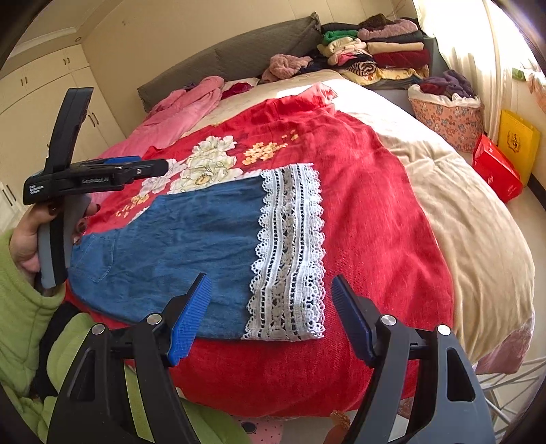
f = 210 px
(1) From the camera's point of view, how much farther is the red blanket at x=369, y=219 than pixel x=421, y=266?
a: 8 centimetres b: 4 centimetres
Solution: b: 4 centimetres
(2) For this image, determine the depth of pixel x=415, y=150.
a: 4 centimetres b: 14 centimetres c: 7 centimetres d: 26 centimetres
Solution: d: 26 centimetres
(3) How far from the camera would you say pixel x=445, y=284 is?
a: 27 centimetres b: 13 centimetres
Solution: b: 13 centimetres
